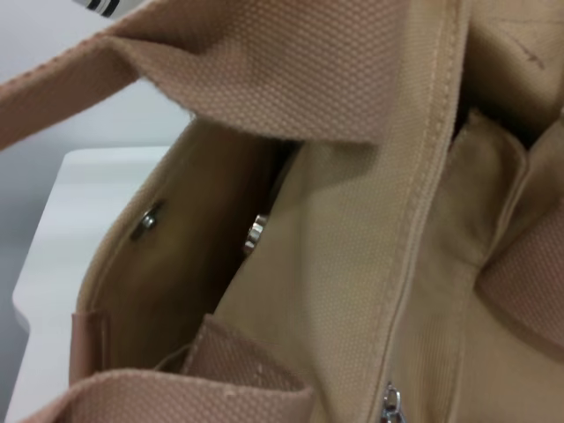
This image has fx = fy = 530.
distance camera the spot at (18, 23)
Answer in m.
0.706 m.

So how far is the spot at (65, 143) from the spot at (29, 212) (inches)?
5.1 in.

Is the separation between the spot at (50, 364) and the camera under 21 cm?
No.

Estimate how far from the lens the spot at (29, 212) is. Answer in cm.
83.9 cm.

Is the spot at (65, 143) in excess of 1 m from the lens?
No.

